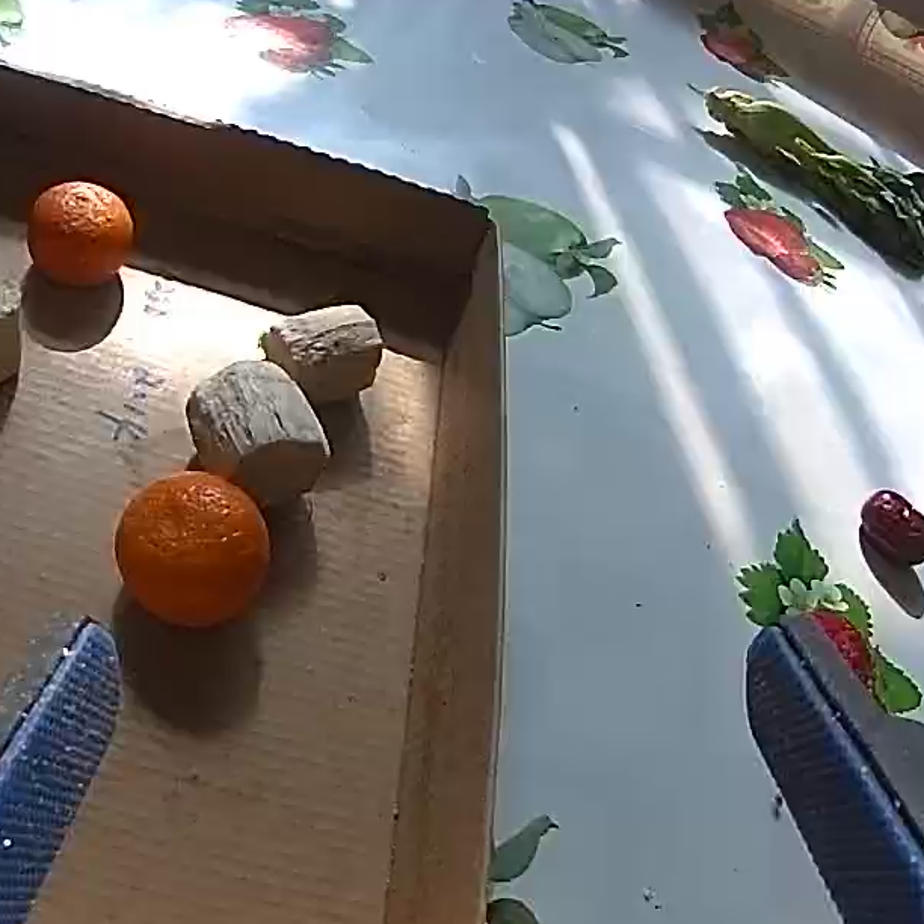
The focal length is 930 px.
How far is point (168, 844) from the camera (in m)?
0.176
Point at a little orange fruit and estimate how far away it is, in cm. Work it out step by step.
Location: (190, 548)
Opposite edges: (192, 471), (192, 627)
Size in the image = 627 − 471 = 156 px
Actual size ≈ 3.6 cm
Depth = focal length × actual size ÷ size in the image = 930 × 3.6 ÷ 156 = 21.5 cm
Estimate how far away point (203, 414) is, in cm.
22.9
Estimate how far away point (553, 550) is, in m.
0.272
